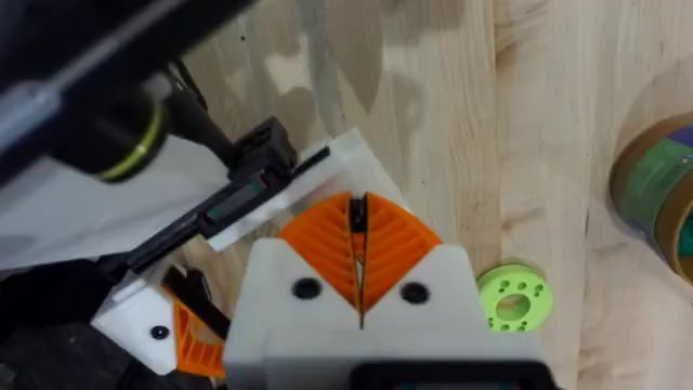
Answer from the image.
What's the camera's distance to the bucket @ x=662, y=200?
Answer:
Approximately 32.0 cm.
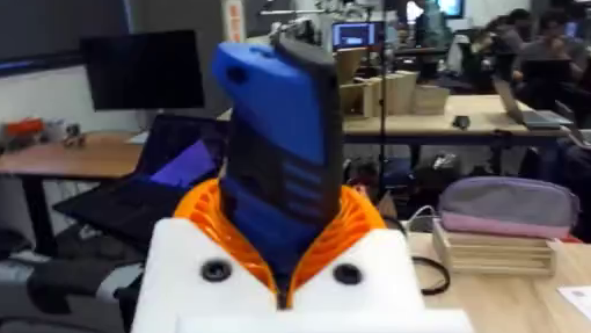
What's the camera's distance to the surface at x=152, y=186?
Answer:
Approximately 105.3 cm.
